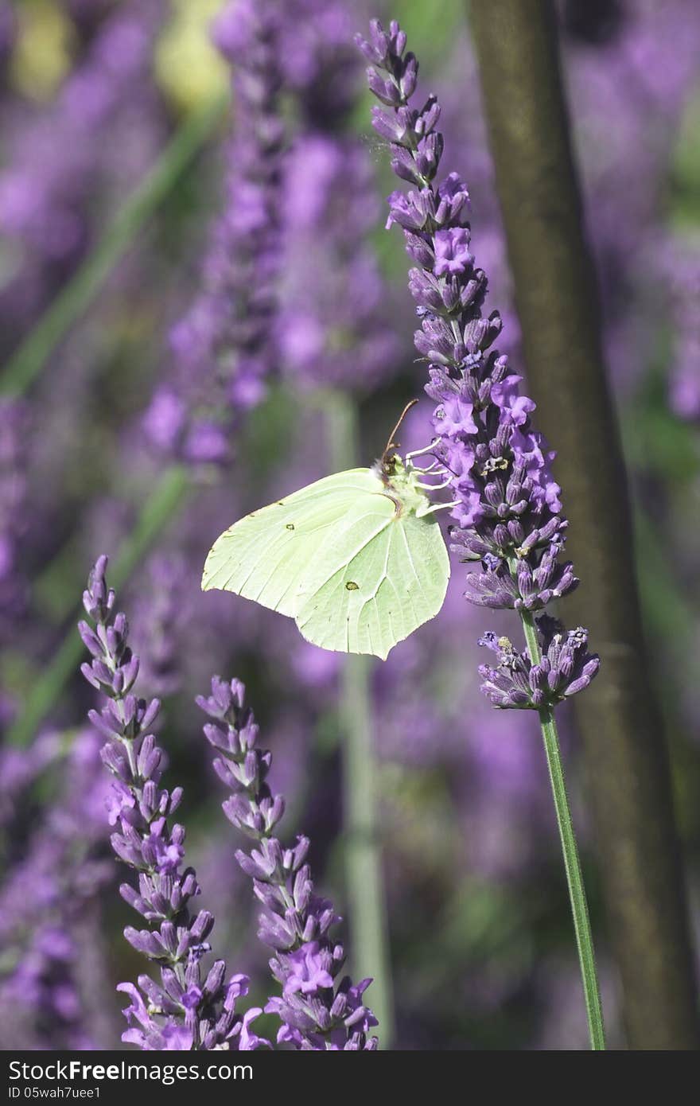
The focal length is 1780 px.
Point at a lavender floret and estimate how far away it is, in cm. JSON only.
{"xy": [472, 396], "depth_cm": 20.8}
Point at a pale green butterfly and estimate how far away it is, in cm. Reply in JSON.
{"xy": [343, 555], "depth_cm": 28.1}
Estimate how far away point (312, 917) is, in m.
0.211
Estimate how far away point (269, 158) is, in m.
0.324
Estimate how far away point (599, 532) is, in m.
0.233
